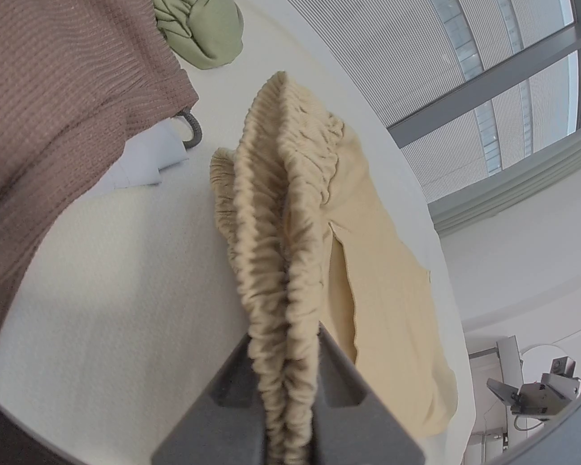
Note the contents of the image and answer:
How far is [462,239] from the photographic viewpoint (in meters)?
1.789

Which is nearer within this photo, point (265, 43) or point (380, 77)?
point (265, 43)

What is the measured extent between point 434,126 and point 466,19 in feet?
2.107

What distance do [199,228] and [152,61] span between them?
3.37 inches

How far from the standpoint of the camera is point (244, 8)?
0.228 m

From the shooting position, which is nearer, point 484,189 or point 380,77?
point 380,77

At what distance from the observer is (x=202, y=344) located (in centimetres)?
8.9

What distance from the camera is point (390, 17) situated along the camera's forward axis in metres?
0.773

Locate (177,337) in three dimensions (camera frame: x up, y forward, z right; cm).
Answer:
(-4.2, 8.2, -4.3)

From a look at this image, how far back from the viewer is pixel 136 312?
74 mm

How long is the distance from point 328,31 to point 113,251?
1279mm

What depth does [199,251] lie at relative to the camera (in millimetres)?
103

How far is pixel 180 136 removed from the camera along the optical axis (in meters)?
0.110

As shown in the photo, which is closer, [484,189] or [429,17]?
[429,17]

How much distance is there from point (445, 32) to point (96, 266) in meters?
1.523

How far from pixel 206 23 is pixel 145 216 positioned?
144 millimetres

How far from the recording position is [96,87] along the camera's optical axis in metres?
0.054

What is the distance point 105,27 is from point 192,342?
135 millimetres

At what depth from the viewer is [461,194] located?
5.062ft

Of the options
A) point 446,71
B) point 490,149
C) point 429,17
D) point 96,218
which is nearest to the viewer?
point 96,218

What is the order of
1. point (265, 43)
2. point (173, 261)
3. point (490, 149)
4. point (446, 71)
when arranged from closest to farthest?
point (173, 261), point (265, 43), point (446, 71), point (490, 149)

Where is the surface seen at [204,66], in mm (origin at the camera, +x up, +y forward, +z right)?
(121, 137, -63)

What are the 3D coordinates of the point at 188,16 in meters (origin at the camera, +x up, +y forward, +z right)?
(0.149, 0.111, -0.071)
